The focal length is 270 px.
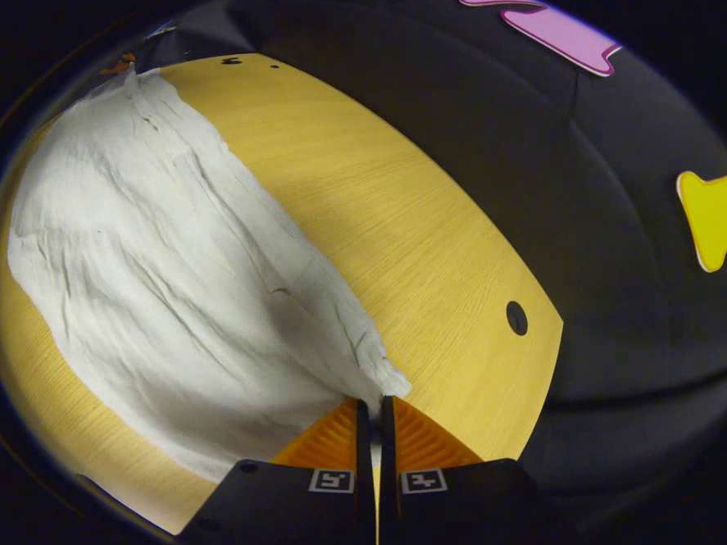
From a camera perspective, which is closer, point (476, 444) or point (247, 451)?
point (247, 451)

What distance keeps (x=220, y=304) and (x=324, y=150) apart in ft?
0.834

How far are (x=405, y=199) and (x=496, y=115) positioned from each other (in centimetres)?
21.2

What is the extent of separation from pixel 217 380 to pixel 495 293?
1.116 feet

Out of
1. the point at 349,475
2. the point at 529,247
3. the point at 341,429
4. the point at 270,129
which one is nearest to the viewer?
the point at 349,475

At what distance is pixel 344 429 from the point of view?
9.6 cm

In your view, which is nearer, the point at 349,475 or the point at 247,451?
the point at 349,475

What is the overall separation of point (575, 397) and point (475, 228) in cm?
43.4

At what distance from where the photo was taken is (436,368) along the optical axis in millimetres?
219

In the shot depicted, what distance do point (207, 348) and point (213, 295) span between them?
0.041 meters

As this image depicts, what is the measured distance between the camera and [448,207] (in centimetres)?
37.2

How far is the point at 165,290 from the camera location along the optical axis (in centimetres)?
13.8

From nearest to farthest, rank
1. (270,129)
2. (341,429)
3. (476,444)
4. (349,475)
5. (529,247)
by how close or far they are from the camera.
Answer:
1. (349,475)
2. (341,429)
3. (476,444)
4. (270,129)
5. (529,247)

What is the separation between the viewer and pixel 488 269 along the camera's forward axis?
34.8 cm

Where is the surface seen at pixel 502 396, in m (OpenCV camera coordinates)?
(0.163, 0.163, 0.245)

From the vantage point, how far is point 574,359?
377mm

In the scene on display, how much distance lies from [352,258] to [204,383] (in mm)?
166

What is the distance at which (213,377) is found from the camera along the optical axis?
0.131 m

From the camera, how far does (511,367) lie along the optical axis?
0.277 metres

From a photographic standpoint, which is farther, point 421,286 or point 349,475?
point 421,286

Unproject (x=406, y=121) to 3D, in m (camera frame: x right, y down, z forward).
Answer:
(0.076, -0.315, 0.404)

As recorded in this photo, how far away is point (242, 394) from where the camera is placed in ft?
0.443

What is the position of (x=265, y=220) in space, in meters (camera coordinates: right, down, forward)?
(-0.082, -0.050, 0.205)
